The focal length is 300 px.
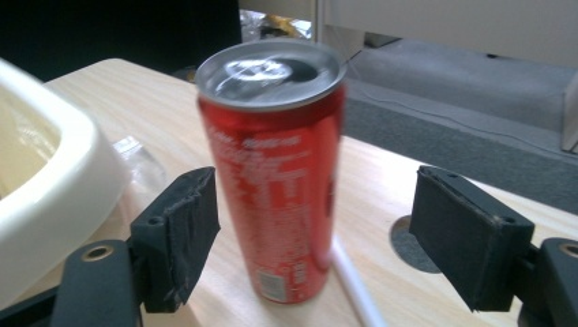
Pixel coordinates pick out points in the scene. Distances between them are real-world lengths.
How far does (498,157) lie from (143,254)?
4.703 feet

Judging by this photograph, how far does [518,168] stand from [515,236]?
1.373m

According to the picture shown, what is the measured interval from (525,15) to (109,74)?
1.318 metres

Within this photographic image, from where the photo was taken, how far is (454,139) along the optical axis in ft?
4.229

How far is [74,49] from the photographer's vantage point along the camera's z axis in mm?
1019

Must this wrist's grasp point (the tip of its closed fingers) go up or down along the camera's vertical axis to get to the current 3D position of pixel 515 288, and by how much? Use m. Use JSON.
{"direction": "down", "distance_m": 0.022}

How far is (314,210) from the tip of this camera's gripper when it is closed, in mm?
25

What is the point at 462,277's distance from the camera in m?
0.076

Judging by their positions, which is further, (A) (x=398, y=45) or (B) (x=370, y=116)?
(A) (x=398, y=45)

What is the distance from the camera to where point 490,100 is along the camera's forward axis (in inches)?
59.21

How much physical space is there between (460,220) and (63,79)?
55.2 centimetres

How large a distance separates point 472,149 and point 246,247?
1346mm

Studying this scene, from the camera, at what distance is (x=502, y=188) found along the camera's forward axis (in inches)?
42.27

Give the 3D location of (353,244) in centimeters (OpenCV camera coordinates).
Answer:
(4.8, 6.0, 21.9)

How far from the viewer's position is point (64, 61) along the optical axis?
1.007m

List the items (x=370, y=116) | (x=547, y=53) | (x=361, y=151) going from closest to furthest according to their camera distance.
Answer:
(x=361, y=151)
(x=547, y=53)
(x=370, y=116)

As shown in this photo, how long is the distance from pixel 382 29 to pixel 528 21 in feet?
1.737

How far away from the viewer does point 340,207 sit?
24.5cm

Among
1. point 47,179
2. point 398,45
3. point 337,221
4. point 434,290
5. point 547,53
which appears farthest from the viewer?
point 398,45

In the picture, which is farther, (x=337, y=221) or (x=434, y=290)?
(x=337, y=221)

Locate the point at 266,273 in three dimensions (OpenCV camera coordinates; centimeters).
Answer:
(-1.2, 6.0, 16.2)

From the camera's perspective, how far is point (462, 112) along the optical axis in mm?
1433

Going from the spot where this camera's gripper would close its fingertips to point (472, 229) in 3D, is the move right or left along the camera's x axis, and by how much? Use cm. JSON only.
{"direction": "right", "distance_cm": 3.6}

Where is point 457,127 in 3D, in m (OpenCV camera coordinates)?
(0.771, -0.165, 1.347)

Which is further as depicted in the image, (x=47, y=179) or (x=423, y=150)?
(x=423, y=150)

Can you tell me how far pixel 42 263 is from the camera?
65 millimetres

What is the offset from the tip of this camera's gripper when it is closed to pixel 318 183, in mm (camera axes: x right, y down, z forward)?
(4, 2, 11)
